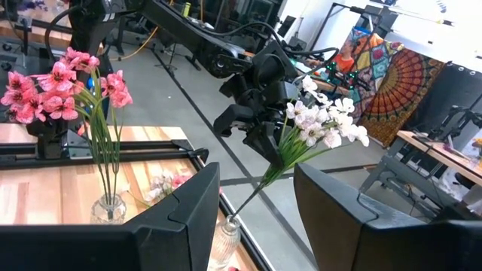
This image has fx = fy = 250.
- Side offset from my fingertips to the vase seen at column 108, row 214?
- Left 23.3 cm
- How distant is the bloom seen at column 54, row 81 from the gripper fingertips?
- 32.2 cm
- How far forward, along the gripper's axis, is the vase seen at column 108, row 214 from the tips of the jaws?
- 23.9 cm
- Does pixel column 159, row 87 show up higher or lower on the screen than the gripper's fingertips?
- Higher
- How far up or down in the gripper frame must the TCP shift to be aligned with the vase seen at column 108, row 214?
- Down 21.6 cm
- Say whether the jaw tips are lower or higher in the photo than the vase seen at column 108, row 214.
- Higher
